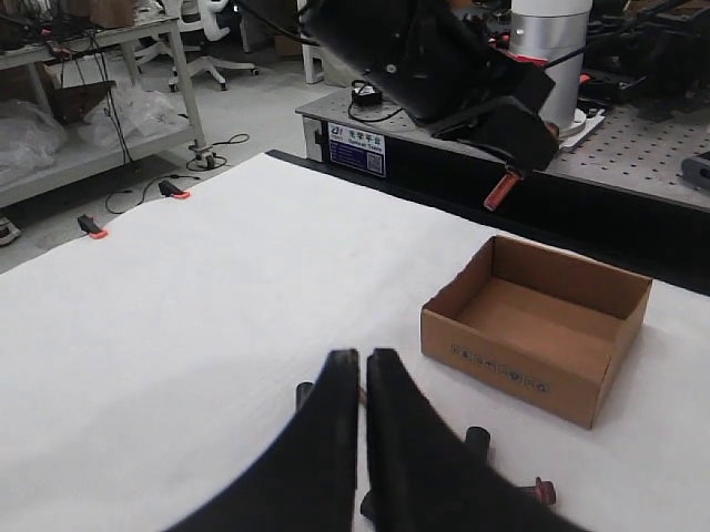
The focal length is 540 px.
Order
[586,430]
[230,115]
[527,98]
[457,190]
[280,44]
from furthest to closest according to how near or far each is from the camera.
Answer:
[280,44] → [230,115] → [457,190] → [586,430] → [527,98]

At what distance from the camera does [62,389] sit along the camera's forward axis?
1.627ft

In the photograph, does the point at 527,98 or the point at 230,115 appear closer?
the point at 527,98

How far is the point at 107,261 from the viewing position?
678 millimetres

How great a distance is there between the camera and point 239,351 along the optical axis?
52.0 centimetres

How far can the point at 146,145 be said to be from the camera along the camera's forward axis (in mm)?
2723

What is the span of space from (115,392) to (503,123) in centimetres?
40.0

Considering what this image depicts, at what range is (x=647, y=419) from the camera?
1.380 feet

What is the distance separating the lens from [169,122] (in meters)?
2.821

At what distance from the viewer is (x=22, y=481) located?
1.361ft

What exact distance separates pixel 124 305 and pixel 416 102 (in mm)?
410

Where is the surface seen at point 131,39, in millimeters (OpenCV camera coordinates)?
(-1034, -915, 2472)

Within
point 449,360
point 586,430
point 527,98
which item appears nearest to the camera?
point 527,98

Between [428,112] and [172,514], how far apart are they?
0.333 m

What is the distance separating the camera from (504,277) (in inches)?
22.82

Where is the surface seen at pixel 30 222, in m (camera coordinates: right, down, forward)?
(-1.481, -0.086, 2.456)

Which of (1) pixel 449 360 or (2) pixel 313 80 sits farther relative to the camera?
(2) pixel 313 80

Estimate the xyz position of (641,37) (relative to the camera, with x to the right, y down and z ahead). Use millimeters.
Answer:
(426, -308, 824)

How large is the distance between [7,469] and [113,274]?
26.5 cm

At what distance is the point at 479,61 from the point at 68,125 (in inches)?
118.39

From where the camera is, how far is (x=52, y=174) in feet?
8.026

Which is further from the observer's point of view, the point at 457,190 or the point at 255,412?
the point at 457,190

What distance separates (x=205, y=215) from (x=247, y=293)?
0.210m
